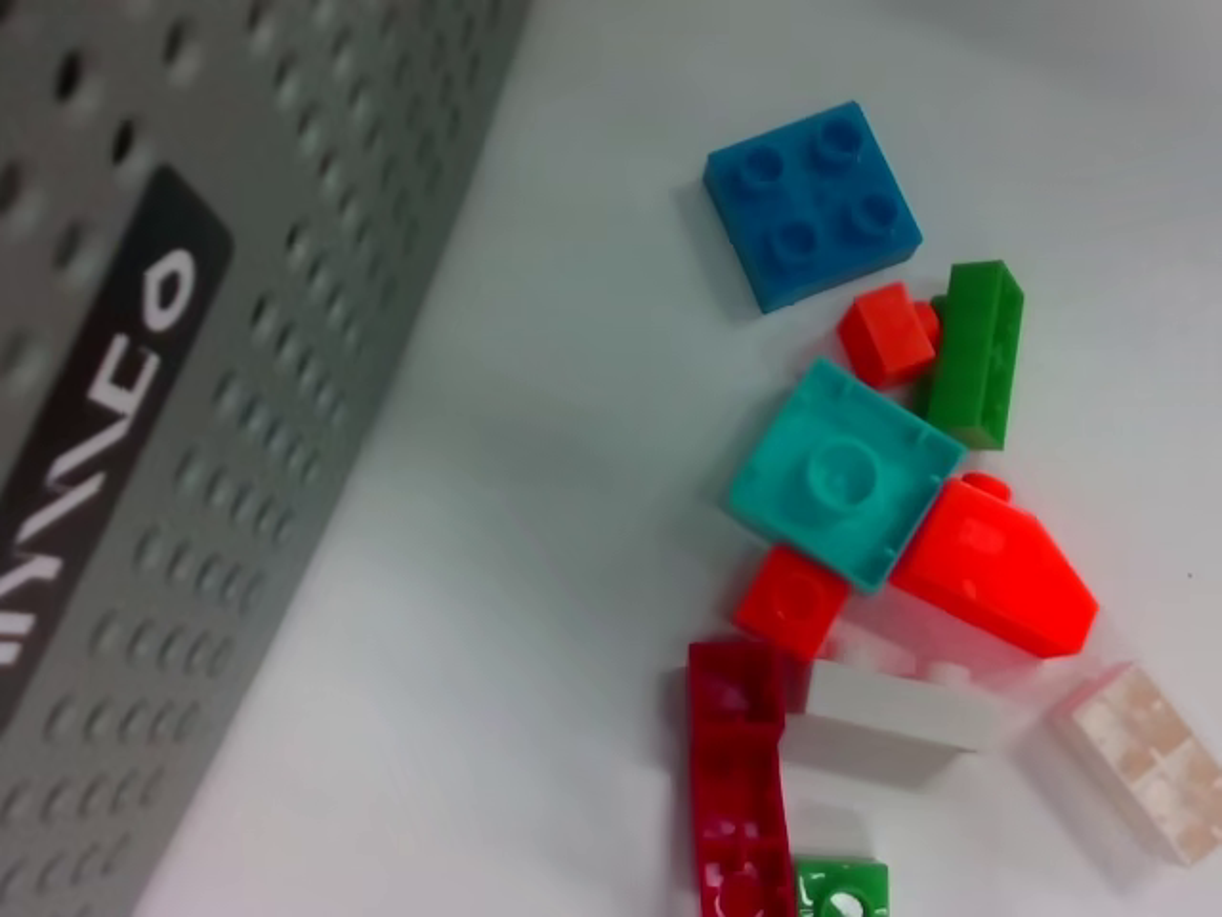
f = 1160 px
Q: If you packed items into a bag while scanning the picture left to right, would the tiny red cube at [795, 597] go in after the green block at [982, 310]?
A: no
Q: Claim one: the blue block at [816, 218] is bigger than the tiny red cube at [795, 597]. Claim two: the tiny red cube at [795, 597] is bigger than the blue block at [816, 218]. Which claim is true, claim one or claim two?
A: claim one
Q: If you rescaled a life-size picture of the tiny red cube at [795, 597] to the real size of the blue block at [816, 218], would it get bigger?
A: yes
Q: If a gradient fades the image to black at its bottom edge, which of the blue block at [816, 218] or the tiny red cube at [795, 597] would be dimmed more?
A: the tiny red cube
